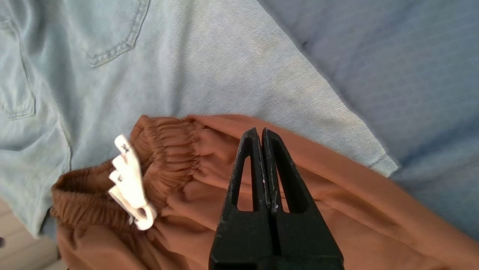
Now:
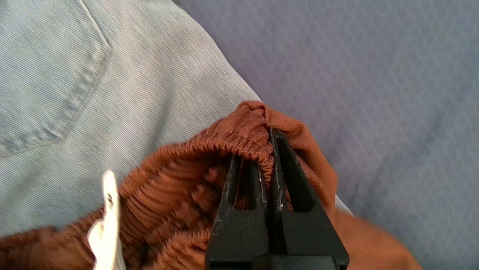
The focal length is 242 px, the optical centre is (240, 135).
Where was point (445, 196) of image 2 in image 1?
[421, 61]
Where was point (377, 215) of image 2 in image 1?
[354, 85]
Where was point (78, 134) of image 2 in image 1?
[142, 43]
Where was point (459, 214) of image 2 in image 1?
[436, 78]
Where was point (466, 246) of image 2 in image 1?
[440, 109]
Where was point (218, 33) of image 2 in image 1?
out of view
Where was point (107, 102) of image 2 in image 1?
[156, 17]
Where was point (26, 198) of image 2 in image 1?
[118, 90]
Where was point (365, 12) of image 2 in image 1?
out of view
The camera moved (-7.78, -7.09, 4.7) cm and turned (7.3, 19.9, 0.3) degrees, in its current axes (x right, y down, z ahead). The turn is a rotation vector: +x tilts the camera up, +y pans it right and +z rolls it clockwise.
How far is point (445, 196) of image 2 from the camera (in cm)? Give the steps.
In image 1: (421, 61)
Lens distortion: small
Without the rotation = (421, 61) rotated by (-7.3, -19.9, -0.3) degrees = (310, 102)
Parallax in x = 310 − 445 = -135 px
Pixels from centre = 310 − 240 = 70 px
Depth = (focal length × move right − pixels from centre × move ahead) / parallax = (242 × (-7.78) − 70 × 4.7) / (-135) = (-1882.76 − 329) / (-135) = -2211.76 / (-135) = 16.4 cm
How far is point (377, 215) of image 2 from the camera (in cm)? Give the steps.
In image 1: (354, 85)
Lens distortion: small
Without the rotation = (354, 85) rotated by (-7.3, -19.9, -0.3) degrees = (261, 119)
Parallax in x = 261 − 377 = -116 px
Pixels from centre = 261 − 240 = 21 px
Depth = (focal length × move right − pixels from centre × move ahead) / parallax = (242 × (-7.78) − 21 × 4.7) / (-116) = (-1882.76 − 98.7) / (-116) = -1981.46 / (-116) = 17.1 cm
